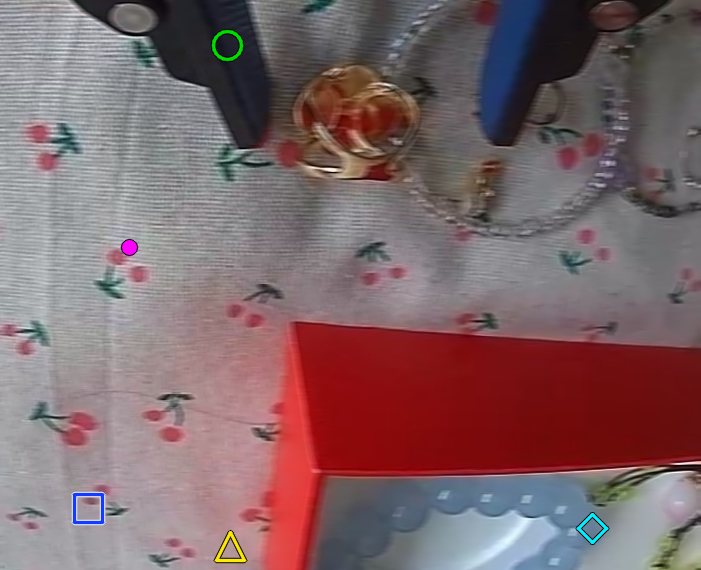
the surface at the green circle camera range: 8.7 centimeters
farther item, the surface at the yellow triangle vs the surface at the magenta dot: The surface at the yellow triangle
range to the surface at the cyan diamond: 14.4 centimeters
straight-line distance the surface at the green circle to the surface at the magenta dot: 6.1 centimeters
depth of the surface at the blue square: 16.0 centimeters
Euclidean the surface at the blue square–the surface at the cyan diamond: 14.4 centimeters
